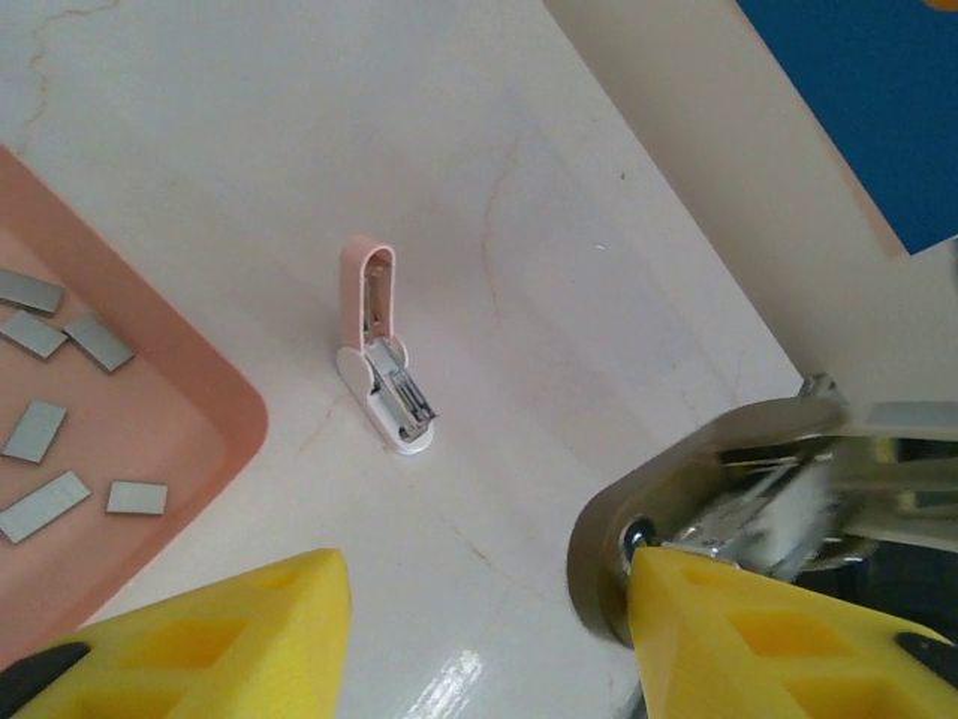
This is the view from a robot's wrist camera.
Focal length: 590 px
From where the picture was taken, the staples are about 24.4 cm away.
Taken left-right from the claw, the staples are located 16.2 cm to the left.
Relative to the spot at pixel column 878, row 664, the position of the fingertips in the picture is higher.
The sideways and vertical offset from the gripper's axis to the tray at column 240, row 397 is 10.2 cm to the left and 4.8 cm down.
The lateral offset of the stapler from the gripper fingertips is 5.1 cm to the left.
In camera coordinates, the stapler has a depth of 30.3 cm.
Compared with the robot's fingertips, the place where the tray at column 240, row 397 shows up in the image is higher.
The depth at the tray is 24.3 cm.
